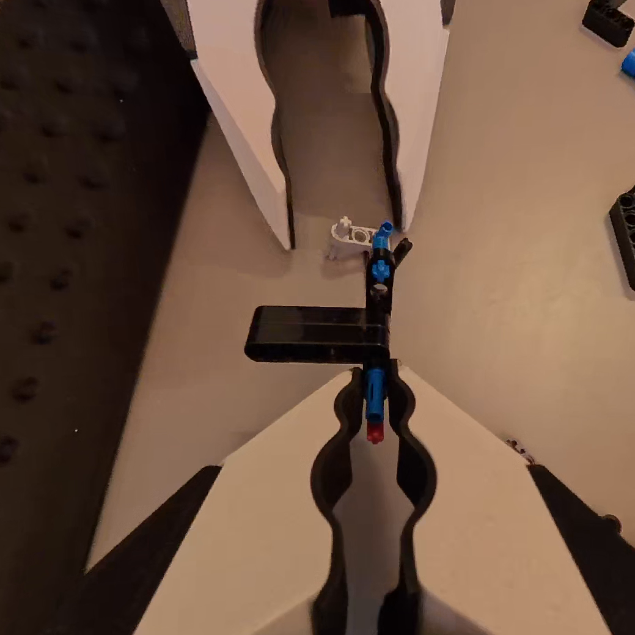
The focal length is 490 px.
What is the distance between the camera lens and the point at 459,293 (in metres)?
0.195

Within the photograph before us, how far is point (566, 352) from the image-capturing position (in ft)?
0.583

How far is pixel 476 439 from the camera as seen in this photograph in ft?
0.313

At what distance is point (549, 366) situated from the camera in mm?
176

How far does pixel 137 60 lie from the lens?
0.788 ft

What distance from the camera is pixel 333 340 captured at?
134 mm

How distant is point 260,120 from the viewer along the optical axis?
0.181 m

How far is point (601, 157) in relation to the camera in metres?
0.212

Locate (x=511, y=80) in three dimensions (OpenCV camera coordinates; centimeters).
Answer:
(8.9, -10.0, 23.5)

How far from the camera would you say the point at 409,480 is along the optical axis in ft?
0.332
